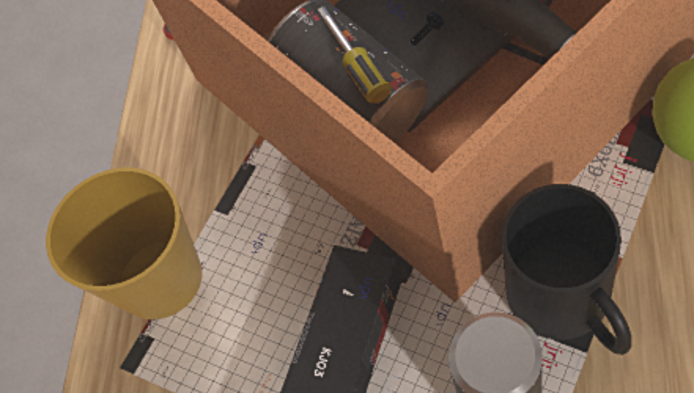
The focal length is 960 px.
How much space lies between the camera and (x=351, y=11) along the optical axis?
0.790 meters

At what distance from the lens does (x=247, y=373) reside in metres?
0.704

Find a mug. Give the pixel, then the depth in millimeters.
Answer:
[564,255], 697 millimeters

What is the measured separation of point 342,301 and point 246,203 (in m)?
0.137

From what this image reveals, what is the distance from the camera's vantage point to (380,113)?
0.688 metres

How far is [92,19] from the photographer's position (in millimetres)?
1785

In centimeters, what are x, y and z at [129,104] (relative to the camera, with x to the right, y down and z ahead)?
(-18.1, -7.8, 83.1)

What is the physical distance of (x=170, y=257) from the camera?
0.660 m

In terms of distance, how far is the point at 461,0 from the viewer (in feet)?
2.322

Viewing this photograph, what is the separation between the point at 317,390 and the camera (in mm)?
648

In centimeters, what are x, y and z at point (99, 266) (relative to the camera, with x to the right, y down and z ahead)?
(-17.7, 5.0, 72.6)

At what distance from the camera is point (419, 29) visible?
30.21 inches

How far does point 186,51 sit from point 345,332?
10.50 inches
